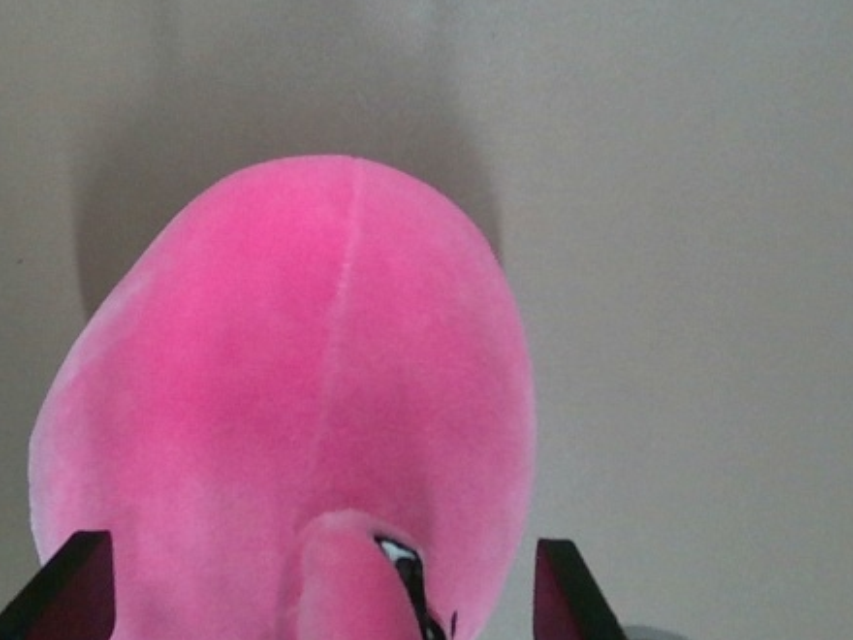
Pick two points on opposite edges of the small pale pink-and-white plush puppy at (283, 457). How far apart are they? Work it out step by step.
True size ~ 12.1 cm
Endpoints: (31, 457), (532, 457)
Size in pixels = 532 - 31 = 501 px
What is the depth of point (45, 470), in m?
0.17
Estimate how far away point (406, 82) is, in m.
0.25
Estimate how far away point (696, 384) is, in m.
0.28
